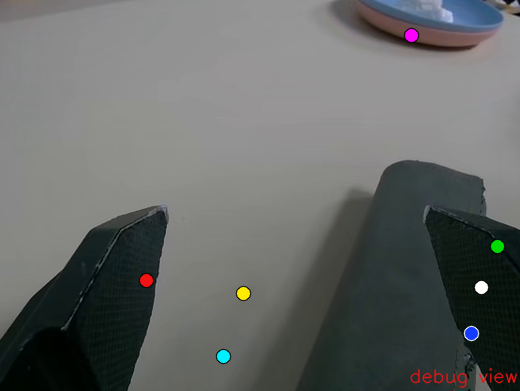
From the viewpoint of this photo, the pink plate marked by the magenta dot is 411 mm away.
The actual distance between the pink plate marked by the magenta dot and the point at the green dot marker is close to 410 mm.
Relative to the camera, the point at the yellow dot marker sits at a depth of 173 mm.
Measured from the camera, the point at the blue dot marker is 80 mm away.
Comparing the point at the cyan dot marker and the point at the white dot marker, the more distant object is the point at the cyan dot marker.
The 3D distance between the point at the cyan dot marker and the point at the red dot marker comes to 78 mm.
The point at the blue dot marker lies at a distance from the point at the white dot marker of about 11 mm.
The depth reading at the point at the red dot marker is 85 mm.
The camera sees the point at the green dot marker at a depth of 71 mm.
